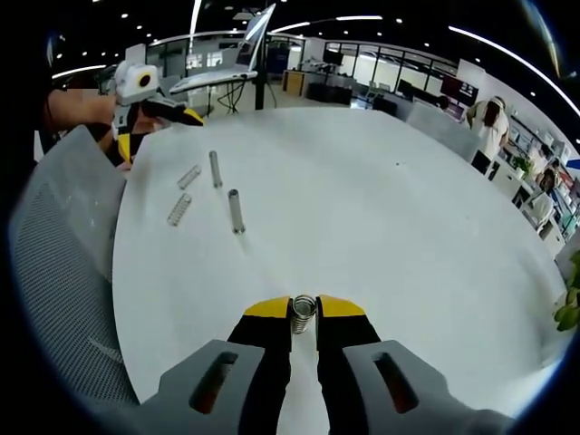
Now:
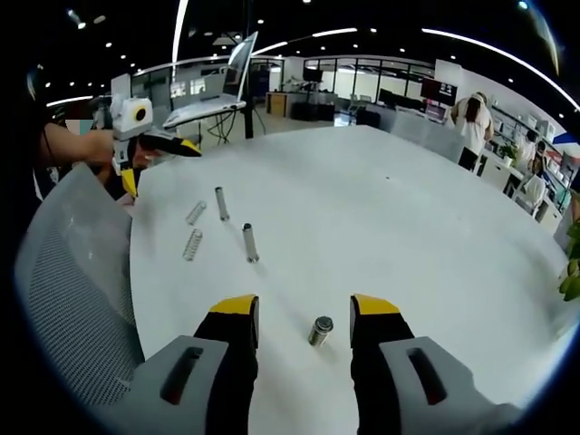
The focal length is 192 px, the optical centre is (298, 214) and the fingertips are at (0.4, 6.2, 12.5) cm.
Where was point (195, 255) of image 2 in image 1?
[180, 220]
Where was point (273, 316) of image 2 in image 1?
[251, 294]
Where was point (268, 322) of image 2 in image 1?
[249, 298]
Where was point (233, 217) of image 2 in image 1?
[226, 185]
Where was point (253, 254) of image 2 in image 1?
[239, 224]
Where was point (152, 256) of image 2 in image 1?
[140, 219]
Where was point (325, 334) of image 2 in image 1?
[306, 321]
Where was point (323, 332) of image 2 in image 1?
[302, 319]
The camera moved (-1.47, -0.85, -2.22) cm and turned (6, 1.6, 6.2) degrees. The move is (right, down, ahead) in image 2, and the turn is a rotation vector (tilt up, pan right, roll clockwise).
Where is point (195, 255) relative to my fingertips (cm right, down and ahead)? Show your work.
Match in image 1: (180, 220)
Lens distortion: too large to triangulate
Estimated depth: about 24.4 cm
Right of the camera: about -14.8 cm
Down from the camera: about 6.0 cm
Offset = (right, down, depth) - fingertips = (-14.8, 6.0, 24.4) - (0.4, 6.2, 12.5) = (-15.2, -0.2, 11.9) cm
Between the fingers? no
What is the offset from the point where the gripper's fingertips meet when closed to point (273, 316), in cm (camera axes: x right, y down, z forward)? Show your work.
Match in image 1: (251, 294)
Lens distortion: large, but it mostly cancels out here
Corrected for the turn = (251, 294) rotated by (-6, -1.6, -6.2) degrees = (253, 325)
Parallax in x = 253 - 273 = -20 px
Pixels from centre = 253 - 298 = -45 px
Depth = (focal length * move right - pixels from centre * move ahead) / parallax = (192 * (-1.47) - (-45) * (-2.22)) / (-20) = (-282.24 - 99.9) / (-20) = -382.14 / (-20) = 19.1 cm
Right of the camera: about -2.8 cm
Down from the camera: about 11.5 cm
Offset = (right, down, depth) - fingertips = (-2.8, 11.5, 19.1) - (0.4, 6.2, 12.5) = (-3.2, 5.3, 6.6) cm
Between the fingers? no
